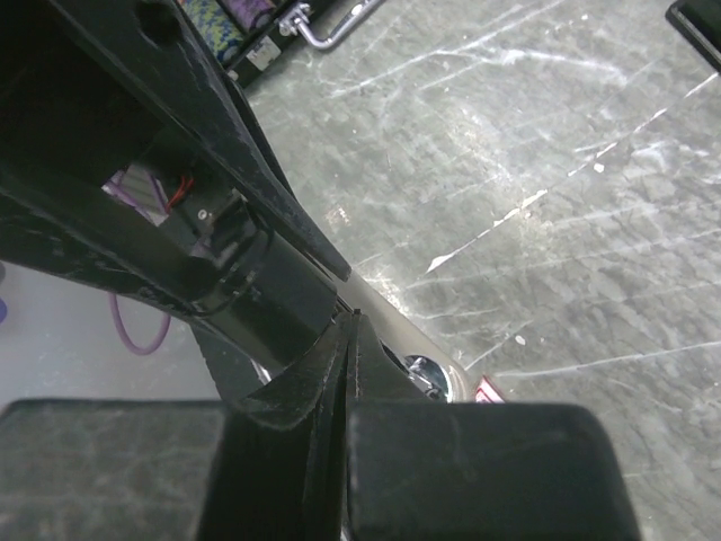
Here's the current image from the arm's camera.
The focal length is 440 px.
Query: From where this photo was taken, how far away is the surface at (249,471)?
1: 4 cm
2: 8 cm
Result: 1: 4 cm
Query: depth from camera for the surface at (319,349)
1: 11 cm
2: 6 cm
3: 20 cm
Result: 1: 11 cm
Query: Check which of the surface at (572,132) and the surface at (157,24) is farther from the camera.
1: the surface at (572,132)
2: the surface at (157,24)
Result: 1: the surface at (572,132)
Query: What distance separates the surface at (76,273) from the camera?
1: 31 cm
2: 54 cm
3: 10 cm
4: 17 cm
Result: 3: 10 cm
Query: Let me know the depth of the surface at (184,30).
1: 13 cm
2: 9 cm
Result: 2: 9 cm
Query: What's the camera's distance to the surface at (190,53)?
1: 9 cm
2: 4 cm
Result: 1: 9 cm
